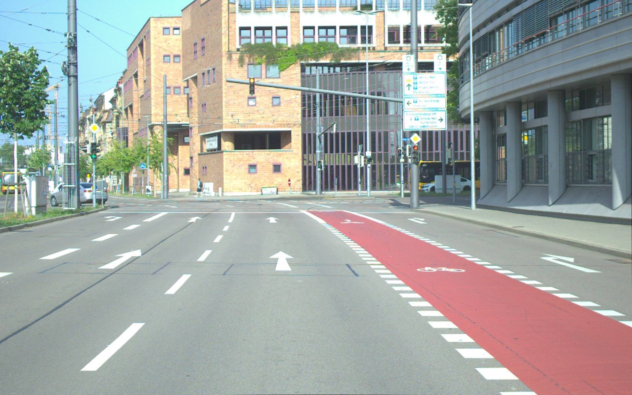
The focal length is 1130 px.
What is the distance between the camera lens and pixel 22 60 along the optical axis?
37.3 metres

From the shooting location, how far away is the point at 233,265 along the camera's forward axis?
1977 centimetres

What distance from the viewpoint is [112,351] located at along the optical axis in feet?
31.8

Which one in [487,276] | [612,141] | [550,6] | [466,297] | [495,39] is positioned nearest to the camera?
[466,297]

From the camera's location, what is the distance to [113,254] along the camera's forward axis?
71.1 feet

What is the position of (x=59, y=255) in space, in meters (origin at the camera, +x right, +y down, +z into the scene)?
(-4.79, 1.15, 21.21)

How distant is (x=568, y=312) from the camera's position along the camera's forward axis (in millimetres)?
13037

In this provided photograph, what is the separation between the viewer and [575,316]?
12.7 m

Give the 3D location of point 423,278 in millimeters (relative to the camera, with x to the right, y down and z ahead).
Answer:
(1694, 1309, 17391)

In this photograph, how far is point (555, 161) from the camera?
42.1 meters

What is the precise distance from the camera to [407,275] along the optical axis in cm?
1812

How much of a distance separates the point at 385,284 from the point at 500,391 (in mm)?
8318

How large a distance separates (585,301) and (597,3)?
21615 mm

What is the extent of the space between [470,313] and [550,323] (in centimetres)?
118

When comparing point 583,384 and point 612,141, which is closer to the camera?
point 583,384

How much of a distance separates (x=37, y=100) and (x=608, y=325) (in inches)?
1123

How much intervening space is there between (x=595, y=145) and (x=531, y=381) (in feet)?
103

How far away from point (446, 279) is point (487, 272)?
169 centimetres

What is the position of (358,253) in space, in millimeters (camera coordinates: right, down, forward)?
(927, 1220, 23160)

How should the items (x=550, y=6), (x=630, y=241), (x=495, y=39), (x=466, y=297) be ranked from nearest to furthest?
(x=466, y=297)
(x=630, y=241)
(x=550, y=6)
(x=495, y=39)

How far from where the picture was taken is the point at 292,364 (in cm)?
918

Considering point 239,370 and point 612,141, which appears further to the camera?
point 612,141

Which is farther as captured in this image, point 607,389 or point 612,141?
point 612,141
